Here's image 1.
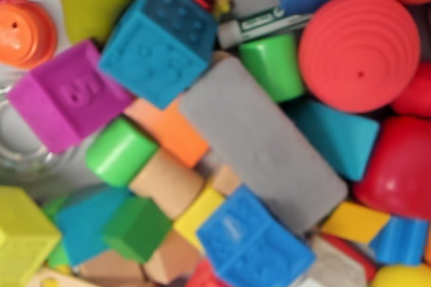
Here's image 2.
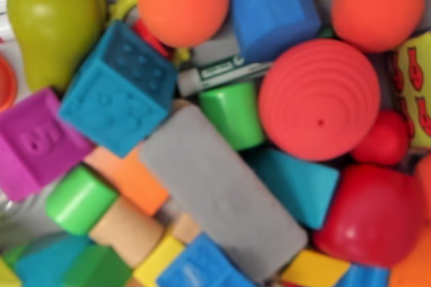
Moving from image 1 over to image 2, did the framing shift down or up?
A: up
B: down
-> A
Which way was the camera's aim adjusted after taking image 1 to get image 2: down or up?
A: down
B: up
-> B
